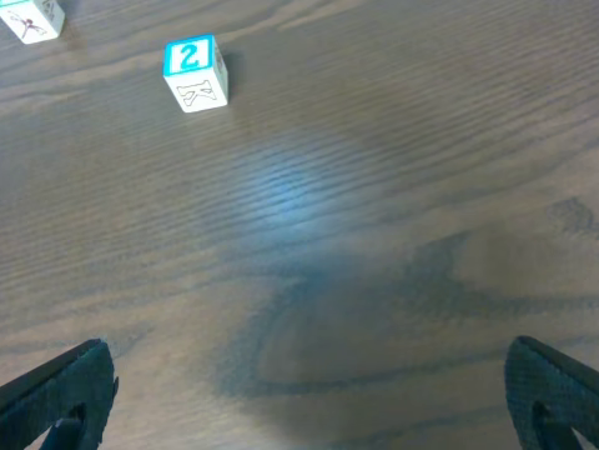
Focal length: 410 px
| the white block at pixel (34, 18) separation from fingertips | 34 cm |
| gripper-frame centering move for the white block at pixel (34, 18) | left: 20 cm; up: 9 cm |
